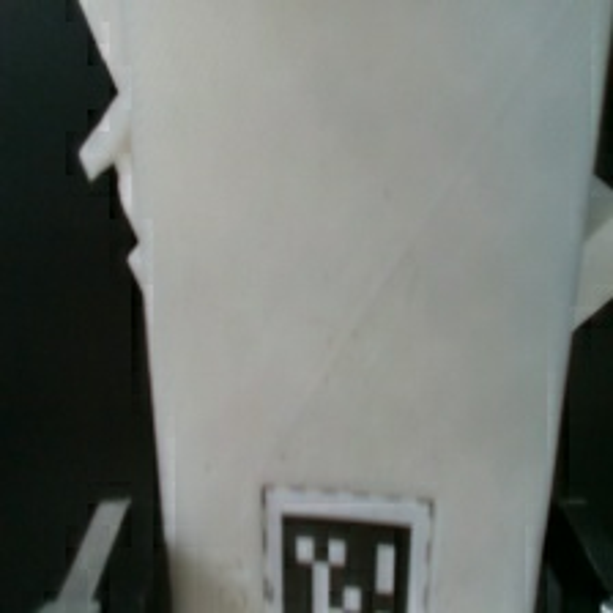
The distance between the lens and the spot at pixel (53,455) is 278 millimetres.
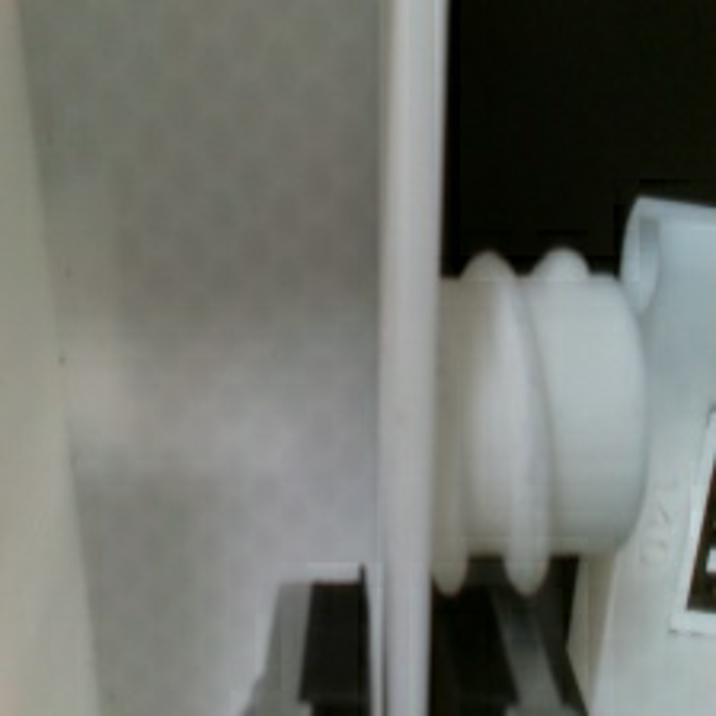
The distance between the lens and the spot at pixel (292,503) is 99 millimetres.
